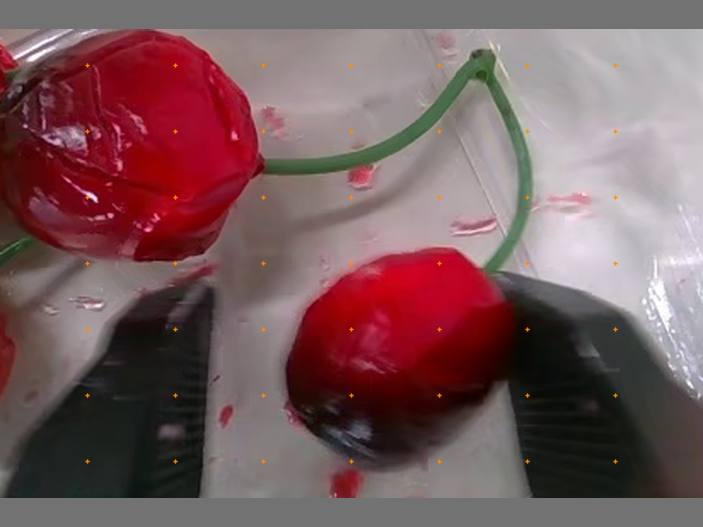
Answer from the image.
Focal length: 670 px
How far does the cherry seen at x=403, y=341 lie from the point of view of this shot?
Approx. 8 cm

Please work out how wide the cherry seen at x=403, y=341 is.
Approx. 3 cm

